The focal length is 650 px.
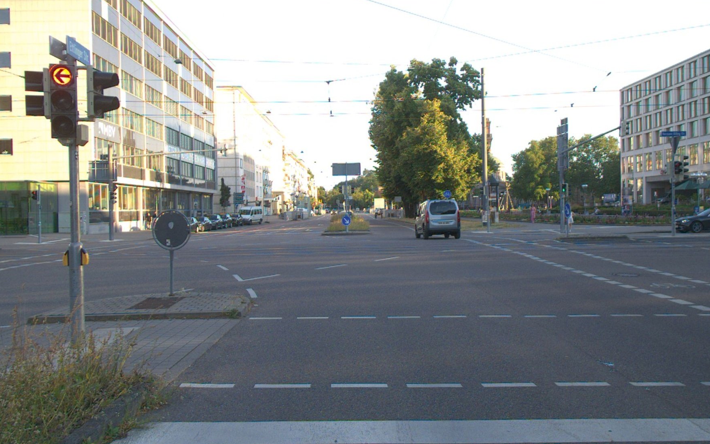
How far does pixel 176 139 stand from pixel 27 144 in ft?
88.2

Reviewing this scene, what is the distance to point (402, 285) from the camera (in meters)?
13.8

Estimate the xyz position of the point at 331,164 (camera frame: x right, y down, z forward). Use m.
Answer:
(-1.62, -3.85, 46.04)

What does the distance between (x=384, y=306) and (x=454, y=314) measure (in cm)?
127

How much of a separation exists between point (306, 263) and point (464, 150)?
43.7 metres

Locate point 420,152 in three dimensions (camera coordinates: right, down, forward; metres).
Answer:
(6.02, -6.05, 59.67)

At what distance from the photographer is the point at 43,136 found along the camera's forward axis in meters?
52.6

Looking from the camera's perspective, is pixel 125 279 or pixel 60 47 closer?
pixel 60 47

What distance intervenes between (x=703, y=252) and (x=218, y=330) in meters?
17.0

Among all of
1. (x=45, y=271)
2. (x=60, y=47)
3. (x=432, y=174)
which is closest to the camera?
(x=60, y=47)

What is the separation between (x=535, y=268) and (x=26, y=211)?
43.5 meters

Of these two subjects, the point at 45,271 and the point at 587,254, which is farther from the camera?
the point at 587,254

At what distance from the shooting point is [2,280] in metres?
17.0

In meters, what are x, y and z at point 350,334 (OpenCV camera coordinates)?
(-0.06, 1.40, 8.56)

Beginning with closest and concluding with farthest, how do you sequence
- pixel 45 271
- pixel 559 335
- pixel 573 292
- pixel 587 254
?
pixel 559 335 → pixel 573 292 → pixel 45 271 → pixel 587 254

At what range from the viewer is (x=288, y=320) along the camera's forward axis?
31.4 feet

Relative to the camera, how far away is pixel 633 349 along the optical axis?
24.7 feet

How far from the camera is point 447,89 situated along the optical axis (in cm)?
6663

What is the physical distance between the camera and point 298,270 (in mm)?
16804

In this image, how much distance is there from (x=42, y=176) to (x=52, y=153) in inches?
76.3

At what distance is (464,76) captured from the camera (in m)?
67.3

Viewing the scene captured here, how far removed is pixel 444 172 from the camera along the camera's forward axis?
60.4 meters

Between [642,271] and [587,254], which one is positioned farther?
[587,254]
